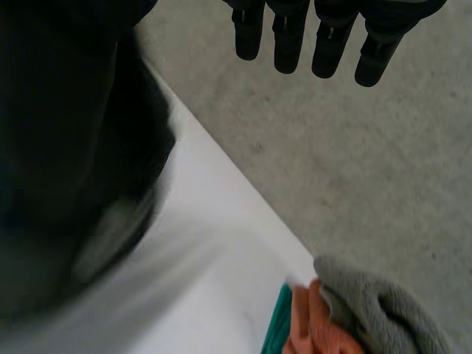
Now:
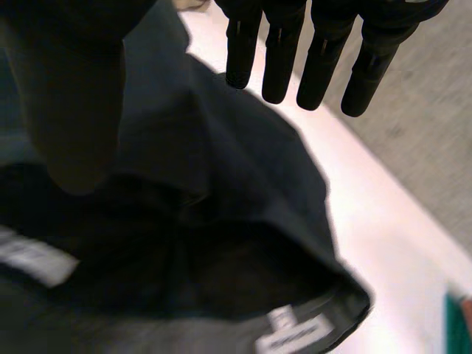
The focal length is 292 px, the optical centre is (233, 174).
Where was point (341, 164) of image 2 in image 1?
[198, 165]
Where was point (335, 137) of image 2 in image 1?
[201, 145]
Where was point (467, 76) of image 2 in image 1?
[308, 102]
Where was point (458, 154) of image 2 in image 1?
[306, 169]
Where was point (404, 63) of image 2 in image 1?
[263, 88]
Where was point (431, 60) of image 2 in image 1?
[283, 87]
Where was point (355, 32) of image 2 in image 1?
[225, 56]
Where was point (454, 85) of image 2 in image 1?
[300, 109]
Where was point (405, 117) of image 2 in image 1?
[265, 135]
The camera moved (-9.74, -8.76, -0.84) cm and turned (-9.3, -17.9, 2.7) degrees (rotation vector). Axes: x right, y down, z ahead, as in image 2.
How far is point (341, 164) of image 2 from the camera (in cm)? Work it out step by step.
In image 1: (198, 165)
Lens distortion: small
Corrected for the turn = (198, 165) rotated by (9.3, 17.9, -2.7) degrees = (289, 116)
Parallax in x = 289 - 341 = -52 px
Pixels from centre = 289 - 233 = 56 px
Depth = (focal length · move right - pixels from centre · move ahead) / parallax = (292 · (-9.74) - 56 · (-0.84)) / (-52) = (-2844.08 - (-47.04)) / (-52) = -2797.04 / (-52) = 53.8 cm
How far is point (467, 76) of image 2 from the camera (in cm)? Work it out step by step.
In image 1: (308, 102)
Lens distortion: small
Corrected for the turn = (308, 102) rotated by (9.3, 17.9, -2.7) degrees = (421, 27)
Parallax in y = 27 - 76 = -49 px
Pixels from centre = 27 - 174 = -147 px
Depth = (focal length · move down - pixels from centre · move ahead) / parallax = (292 · (-8.76) - (-147) · (-0.84)) / (-49) = (-2557.92 - 123.48) / (-49) = -2681.4 / (-49) = 54.7 cm
